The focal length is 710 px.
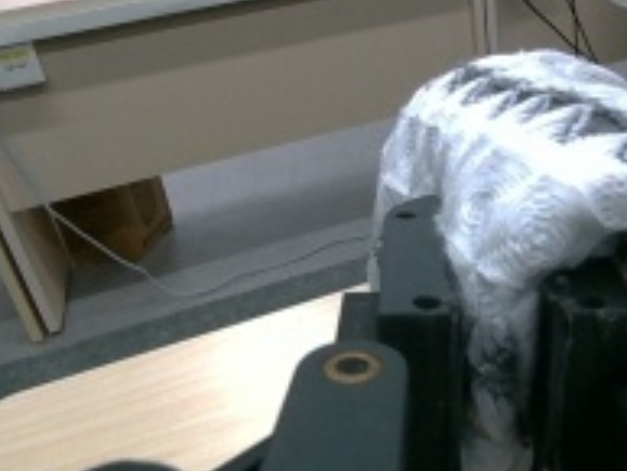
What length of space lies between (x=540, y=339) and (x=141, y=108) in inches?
63.61

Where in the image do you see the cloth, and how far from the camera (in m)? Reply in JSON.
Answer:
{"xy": [596, 170], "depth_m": 0.078}

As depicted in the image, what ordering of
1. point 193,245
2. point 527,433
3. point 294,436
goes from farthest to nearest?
1. point 193,245
2. point 527,433
3. point 294,436

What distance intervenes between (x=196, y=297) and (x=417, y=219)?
179.0 cm

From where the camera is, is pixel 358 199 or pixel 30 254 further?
pixel 358 199

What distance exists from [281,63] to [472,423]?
1.610m

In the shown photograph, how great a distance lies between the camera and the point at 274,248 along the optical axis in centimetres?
200.0

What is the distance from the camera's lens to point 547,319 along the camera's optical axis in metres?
0.078

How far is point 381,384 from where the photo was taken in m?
0.066

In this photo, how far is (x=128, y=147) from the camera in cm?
166.1

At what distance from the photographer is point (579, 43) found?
1713 millimetres

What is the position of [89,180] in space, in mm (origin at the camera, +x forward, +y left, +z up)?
(1681, 496, 127)

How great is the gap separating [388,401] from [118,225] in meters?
2.018

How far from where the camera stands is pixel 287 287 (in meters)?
1.808

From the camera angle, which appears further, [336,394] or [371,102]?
[371,102]

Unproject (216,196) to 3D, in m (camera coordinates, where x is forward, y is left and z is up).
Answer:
(2.366, 0.306, 0.128)

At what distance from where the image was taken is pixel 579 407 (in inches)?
2.95

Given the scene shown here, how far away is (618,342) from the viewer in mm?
72
